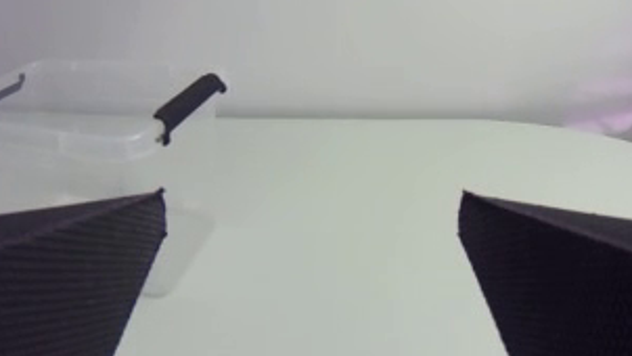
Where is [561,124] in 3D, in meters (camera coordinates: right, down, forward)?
(0.440, -0.079, 0.771)

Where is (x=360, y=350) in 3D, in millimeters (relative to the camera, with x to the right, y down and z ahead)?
(36, 144, 374)

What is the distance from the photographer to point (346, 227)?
1.722ft

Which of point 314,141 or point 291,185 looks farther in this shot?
point 314,141

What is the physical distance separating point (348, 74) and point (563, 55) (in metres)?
0.372

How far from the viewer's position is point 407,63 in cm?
74.2

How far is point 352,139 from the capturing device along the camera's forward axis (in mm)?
710

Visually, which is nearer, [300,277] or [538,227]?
[538,227]

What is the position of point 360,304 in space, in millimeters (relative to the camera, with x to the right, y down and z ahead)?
(40, 116, 422)

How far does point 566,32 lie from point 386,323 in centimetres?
58.1

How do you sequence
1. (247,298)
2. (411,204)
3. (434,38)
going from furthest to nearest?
(434,38)
(411,204)
(247,298)

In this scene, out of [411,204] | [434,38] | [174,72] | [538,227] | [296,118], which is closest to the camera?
[538,227]

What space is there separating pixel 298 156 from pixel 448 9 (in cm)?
32.7

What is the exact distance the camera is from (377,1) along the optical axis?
2.280ft

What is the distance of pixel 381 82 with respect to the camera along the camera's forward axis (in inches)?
30.02

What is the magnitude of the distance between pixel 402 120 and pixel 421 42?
0.130m

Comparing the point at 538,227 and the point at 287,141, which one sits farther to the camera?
the point at 287,141

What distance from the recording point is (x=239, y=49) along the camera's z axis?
2.475 feet

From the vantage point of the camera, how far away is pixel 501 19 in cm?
69.0

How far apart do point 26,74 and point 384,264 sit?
47.0 centimetres

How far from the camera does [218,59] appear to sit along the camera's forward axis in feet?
2.516

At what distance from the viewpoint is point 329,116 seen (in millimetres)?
799

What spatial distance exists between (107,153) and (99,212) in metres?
0.273
